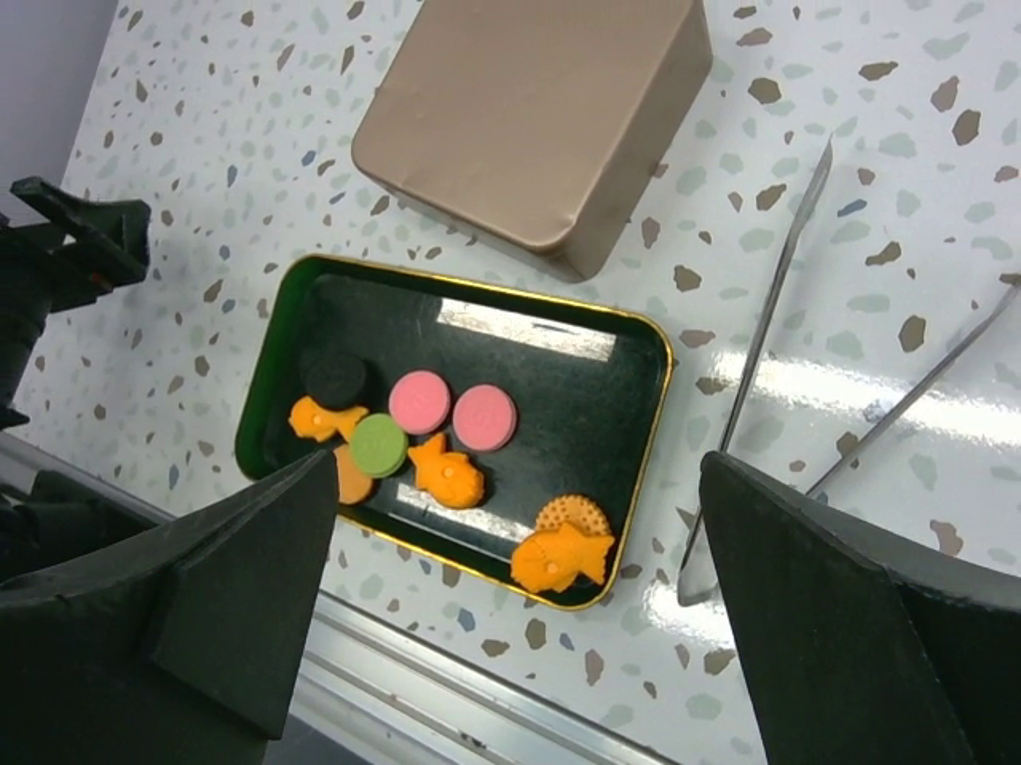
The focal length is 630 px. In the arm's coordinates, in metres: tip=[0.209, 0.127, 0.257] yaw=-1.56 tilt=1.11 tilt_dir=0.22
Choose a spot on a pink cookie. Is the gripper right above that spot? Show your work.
Pink cookie: at (484, 413)
Spot straight below the gripper: (686, 496)
Error right in the picture ≈ -0.127 m
Error up in the picture ≈ 0.055 m
Picture right, in the arm's axes = (cos(yaw), sin(yaw)) = (cos(-1.56), sin(-1.56)) = (0.011, -1.000)
Picture up, in the arm's axes = (-sin(yaw), cos(yaw)) = (1.000, 0.011)
Move = error right × picture right + error up × picture up = -0.127 × (0.011, -1.000) + 0.055 × (1.000, 0.011) = (0.054, 0.128) m
Goal = tip + move = (0.209, 0.127) + (0.054, 0.128) = (0.263, 0.255) m
Distance to move = √(0.054² + 0.128²) = 0.139 m
Lined up (within 0.02 m)? 0.139 ≥ 0.02, so no
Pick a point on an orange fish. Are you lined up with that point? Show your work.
Orange fish: at (444, 474)
Spot straight below the gripper: (686, 496)
Error right in the picture ≈ -0.153 m
Error up in the picture ≈ 0.016 m
Picture right, in the arm's axes = (cos(yaw), sin(yaw)) = (cos(-1.56), sin(-1.56)) = (0.011, -1.000)
Picture up, in the arm's axes = (-sin(yaw), cos(yaw)) = (1.000, 0.011)
Move = error right × picture right + error up × picture up = -0.153 × (0.011, -1.000) + 0.016 × (1.000, 0.011) = (0.014, 0.153) m
Goal = tip + move = (0.209, 0.127) + (0.014, 0.153) = (0.223, 0.280) m
Distance to move = √(0.014² + 0.153²) = 0.154 m
Lined up (within 0.02 m)? 0.154 ≥ 0.02, so no
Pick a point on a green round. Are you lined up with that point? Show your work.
Green round: at (377, 439)
Spot straight below the gripper: (686, 496)
Error right in the picture ≈ -0.210 m
Error up in the picture ≈ 0.042 m
Picture right, in the arm's axes = (cos(yaw), sin(yaw)) = (cos(-1.56), sin(-1.56)) = (0.011, -1.000)
Picture up, in the arm's axes = (-sin(yaw), cos(yaw)) = (1.000, 0.011)
Move = error right × picture right + error up × picture up = -0.210 × (0.011, -1.000) + 0.042 × (1.000, 0.011) = (0.040, 0.210) m
Goal = tip + move = (0.209, 0.127) + (0.040, 0.210) = (0.249, 0.337) m
Distance to move = √(0.040² + 0.210²) = 0.214 m
Lined up (within 0.02 m)? 0.214 ≥ 0.02, so no
